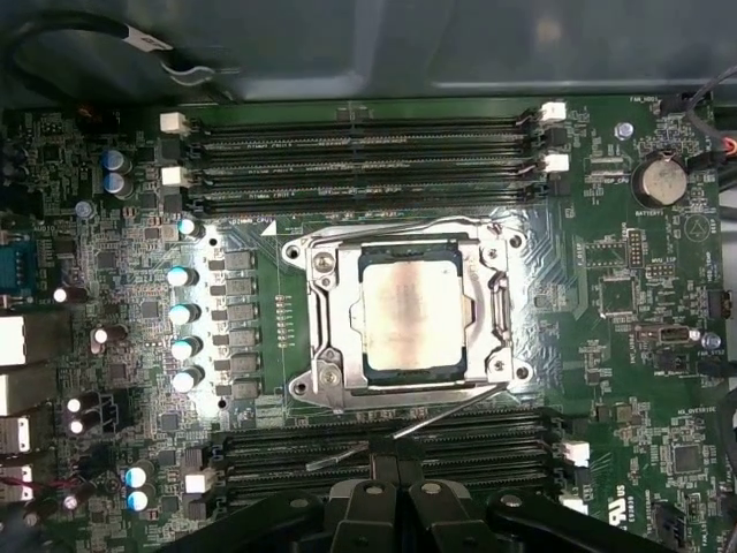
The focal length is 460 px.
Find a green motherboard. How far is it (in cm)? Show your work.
Position in the image: (590, 212)
Edges: (73, 335), (725, 322)
Size in pixels = sqrt((725 - 73)^2 + (335 - 322)^2) = 652 px
True size: about 28.3 cm
Depth = focal length * true size / size in pixels = 460 * 28.3 / 652 = 20.0 cm
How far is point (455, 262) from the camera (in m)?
0.19
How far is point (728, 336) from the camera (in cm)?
21.3
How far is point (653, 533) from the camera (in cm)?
20.2
